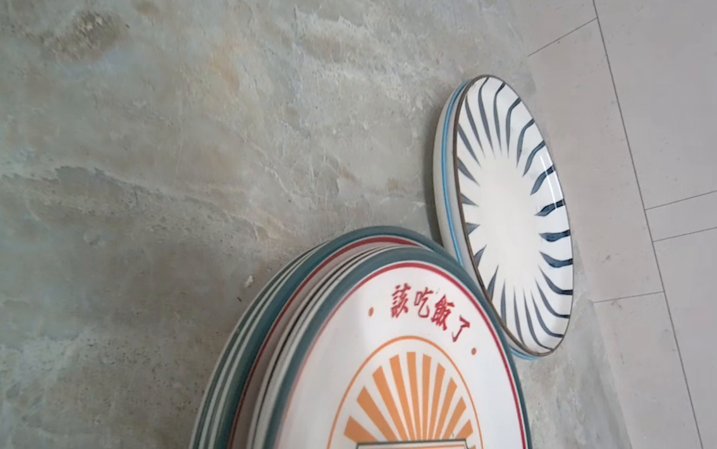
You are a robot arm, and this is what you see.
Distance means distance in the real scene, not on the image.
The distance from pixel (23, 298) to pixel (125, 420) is 4.4 centimetres.
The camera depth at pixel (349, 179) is 23.5 centimetres.
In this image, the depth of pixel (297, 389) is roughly 12.8 centimetres.
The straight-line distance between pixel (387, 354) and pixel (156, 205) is 10.4 centimetres.
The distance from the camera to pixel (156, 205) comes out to 15.6 centimetres.
